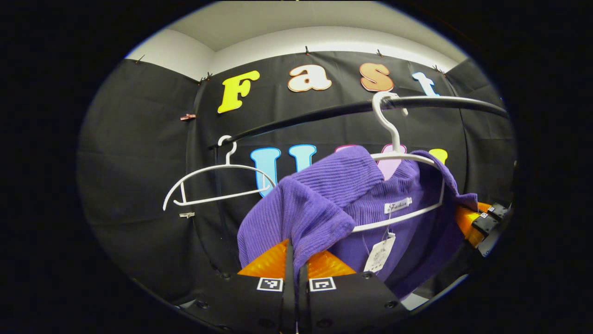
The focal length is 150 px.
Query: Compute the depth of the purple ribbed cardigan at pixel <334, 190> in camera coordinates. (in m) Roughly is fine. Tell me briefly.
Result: 0.14 meters or so.
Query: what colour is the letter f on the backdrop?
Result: the letter f is yellow.
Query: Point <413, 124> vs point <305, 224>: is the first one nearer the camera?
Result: No.
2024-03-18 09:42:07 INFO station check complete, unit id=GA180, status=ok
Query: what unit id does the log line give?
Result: GA180
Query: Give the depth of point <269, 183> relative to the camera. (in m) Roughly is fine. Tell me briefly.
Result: Depth: 0.71 meters.
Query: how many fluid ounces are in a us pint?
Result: there are 16 us fluid ounces in a us pint.
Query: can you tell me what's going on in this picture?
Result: a gripper is holding a purple ribbed garment on a white hanger by a black rail, with another hanger nearby and colourful letters on a black backdrop.
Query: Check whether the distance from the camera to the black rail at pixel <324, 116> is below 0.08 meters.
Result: No.
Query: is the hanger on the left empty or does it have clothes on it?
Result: the hanger on the left is empty.
